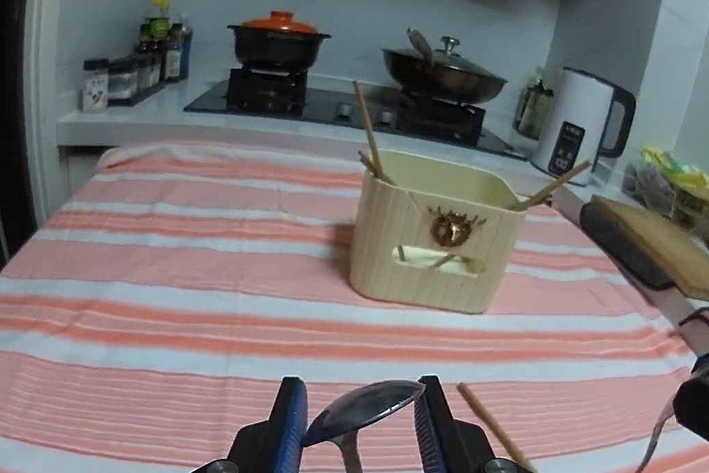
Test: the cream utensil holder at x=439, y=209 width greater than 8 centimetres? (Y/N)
Y
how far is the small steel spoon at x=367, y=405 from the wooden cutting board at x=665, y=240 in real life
It's about 73.5 centimetres.
